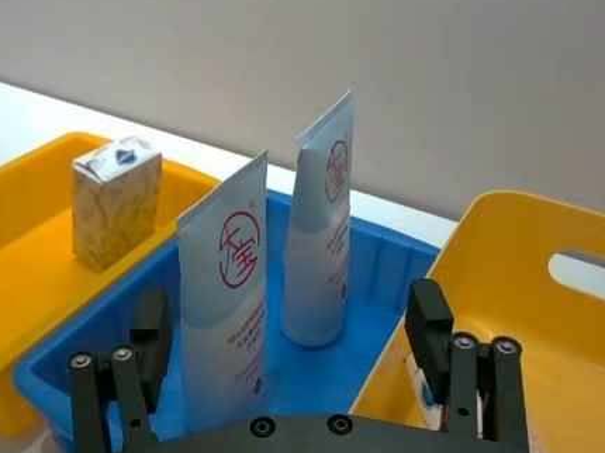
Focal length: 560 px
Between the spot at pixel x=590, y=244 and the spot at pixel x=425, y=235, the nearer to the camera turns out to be the spot at pixel x=590, y=244.
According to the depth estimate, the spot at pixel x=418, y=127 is 0.499 m from the camera.
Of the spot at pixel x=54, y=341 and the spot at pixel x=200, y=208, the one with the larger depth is the spot at pixel x=54, y=341.
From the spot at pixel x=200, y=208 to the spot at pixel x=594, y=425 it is 0.274 m.
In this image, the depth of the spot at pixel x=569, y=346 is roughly 0.369 m.
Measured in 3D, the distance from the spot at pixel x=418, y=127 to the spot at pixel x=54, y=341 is 0.350 m.
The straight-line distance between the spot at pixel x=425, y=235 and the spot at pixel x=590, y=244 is 0.185 m.
